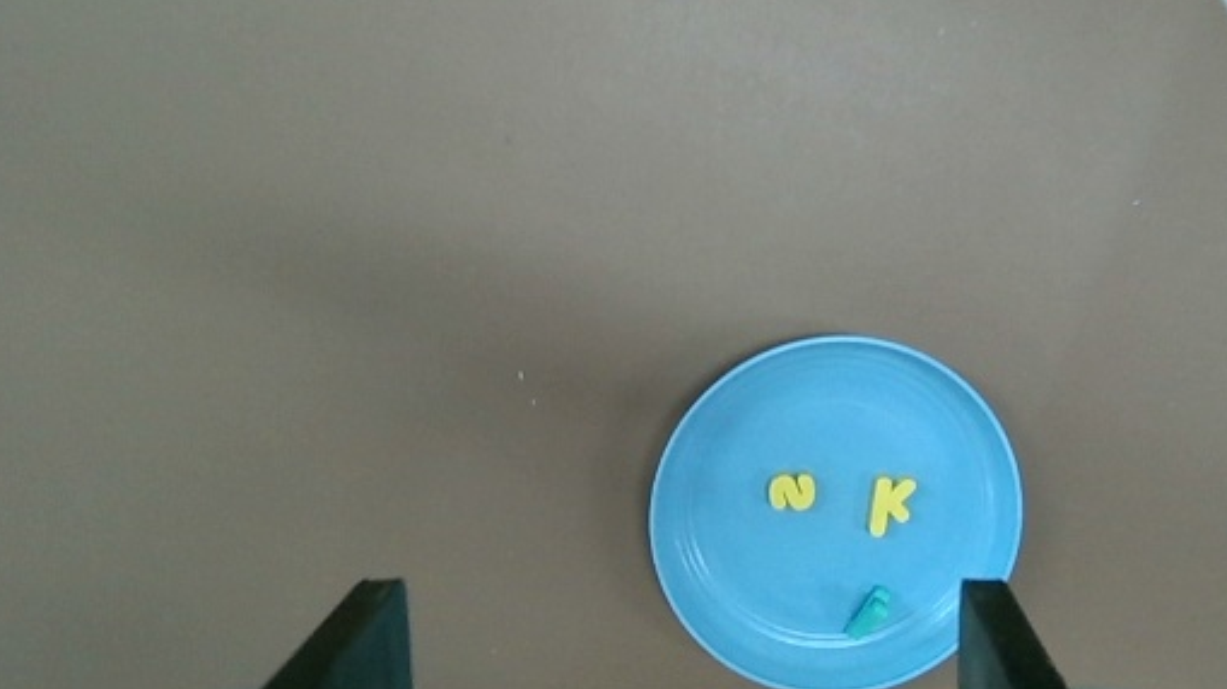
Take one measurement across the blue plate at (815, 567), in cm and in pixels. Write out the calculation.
Actual size ≈ 19.7 cm
Opposite edges: (724, 661), (942, 366)
Size in the image = √((942 - 724)² + (661 - 366)²) = 367 px
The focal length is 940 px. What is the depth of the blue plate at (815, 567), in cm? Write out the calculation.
Distance = focal length × actual size / size in the image = 940 × 19.7 / 367 = 50.5 cm
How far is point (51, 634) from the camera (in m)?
0.502
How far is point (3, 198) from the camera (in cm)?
48.1
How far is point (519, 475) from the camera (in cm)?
50.8
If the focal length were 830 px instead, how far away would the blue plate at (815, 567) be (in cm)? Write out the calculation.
Distance = focal length × actual size / size in the image = 830 × 19.7 / 367 = 44.6 cm
